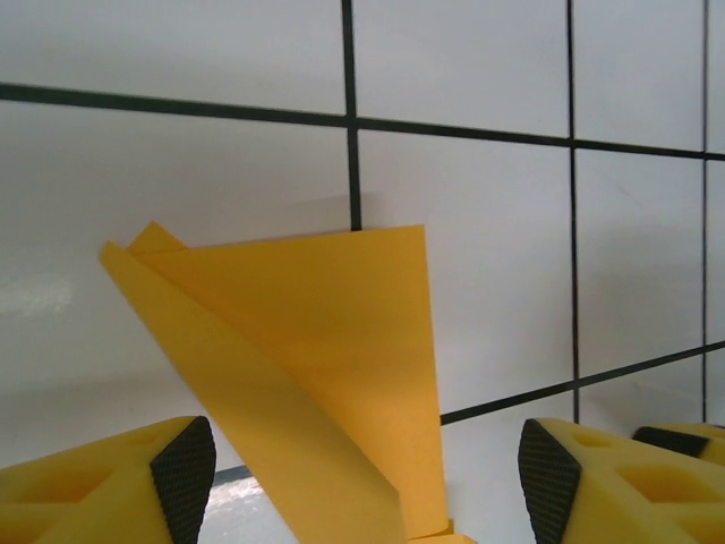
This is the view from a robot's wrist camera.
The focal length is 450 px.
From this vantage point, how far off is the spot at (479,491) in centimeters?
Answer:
16.6cm
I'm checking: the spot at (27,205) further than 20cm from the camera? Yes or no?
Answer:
no
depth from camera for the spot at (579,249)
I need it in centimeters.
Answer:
18.6cm
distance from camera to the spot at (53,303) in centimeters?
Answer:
10.5cm
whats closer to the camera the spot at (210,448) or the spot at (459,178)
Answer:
the spot at (210,448)
